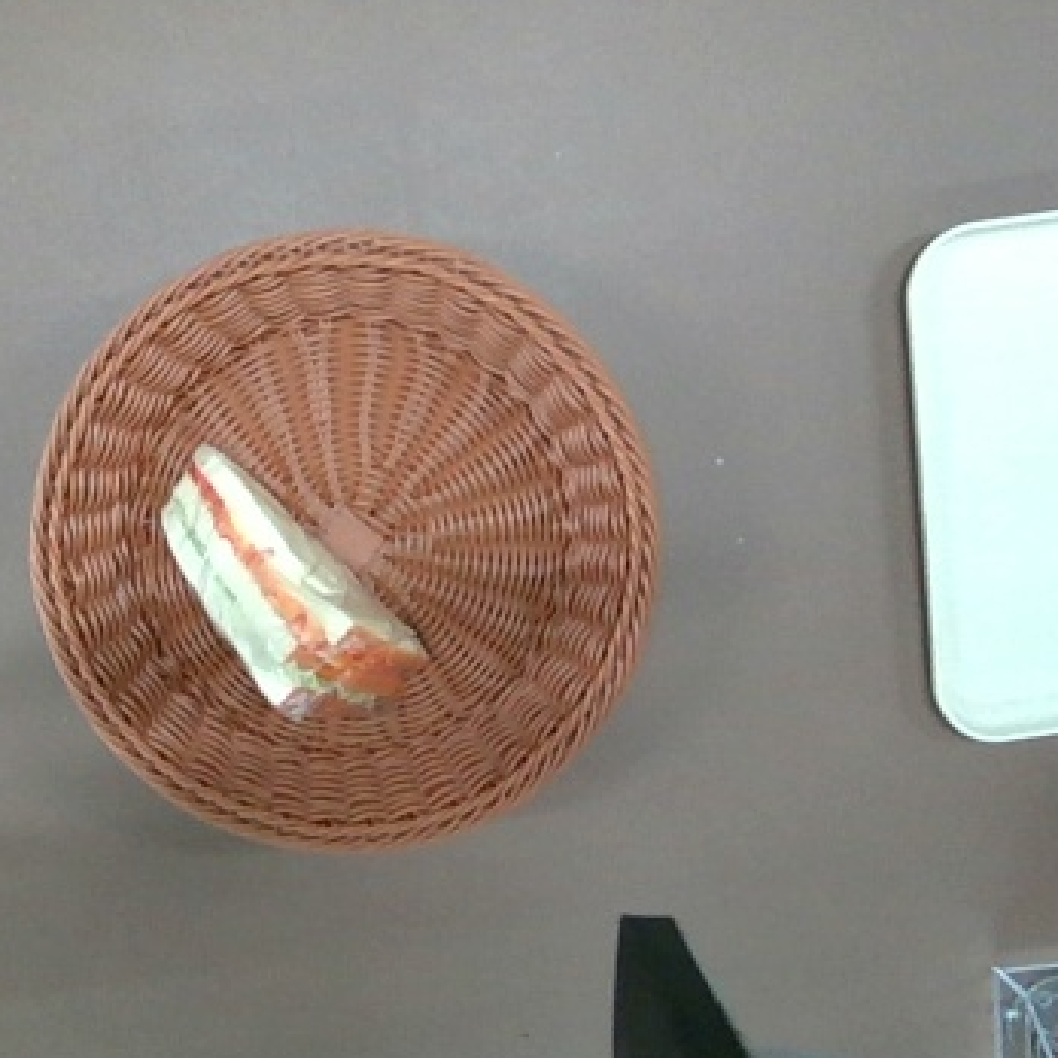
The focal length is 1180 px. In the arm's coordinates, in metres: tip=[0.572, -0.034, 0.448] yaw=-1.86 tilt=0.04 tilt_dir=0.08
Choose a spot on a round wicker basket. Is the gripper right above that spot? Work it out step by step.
Round wicker basket: pixel (512, 421)
Going straight down, the gripper lands at: (350, 550)
Gap right in the image: about 0.081 m
Gap up in the image: about 0.063 m
Image right, in the arm's axes = (cos(yaw), sin(yaw)) = (cos(-1.86), sin(-1.86)) = (-0.285, -0.958)
Image up, in the arm's axes = (-sin(yaw), cos(yaw)) = (0.958, -0.285)
Move = gap right * image right + gap up * image up = 0.081 * (-0.285, -0.958) + 0.063 * (0.958, -0.285) = (0.037, -0.096) m
New position = tip + move = (0.572, -0.034) + (0.037, -0.096) = (0.609, -0.130) m
Length of the move = sqrt(0.037^2 + (-0.096)^2) = 0.103 m
Lined up (within 0.02 m)? 0.103 >= 0.02, so no
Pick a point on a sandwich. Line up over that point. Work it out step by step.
Sandwich: pixel (290, 588)
Going straight down, the gripper lands at: (350, 550)
Gap right in the image: about -0.024 m
Gap up in the image: about -0.005 m
Image right, in the arm's axes = (cos(yaw), sin(yaw)) = (cos(-1.86), sin(-1.86)) = (-0.285, -0.958)
Image up, in the arm's axes = (-sin(yaw), cos(yaw)) = (0.958, -0.285)
Move = gap right * image right + gap up * image up = -0.024 * (-0.285, -0.958) + (-0.005) * (0.958, -0.285) = (0.002, 0.024) m
New position = tip + move = (0.572, -0.034) + (0.002, 0.024) = (0.574, -0.010) m
Length of the move = sqrt(0.002^2 + 0.024^2) = 0.024 m
Lined up to begin with (within 0.02 m)? 0.024 >= 0.02, so no
